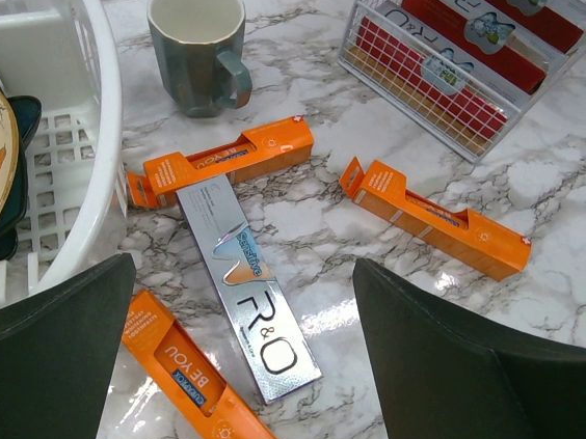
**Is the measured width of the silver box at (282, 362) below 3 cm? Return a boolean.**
False

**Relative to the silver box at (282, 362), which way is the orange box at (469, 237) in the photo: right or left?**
Right

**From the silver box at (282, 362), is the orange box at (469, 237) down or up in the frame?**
Up

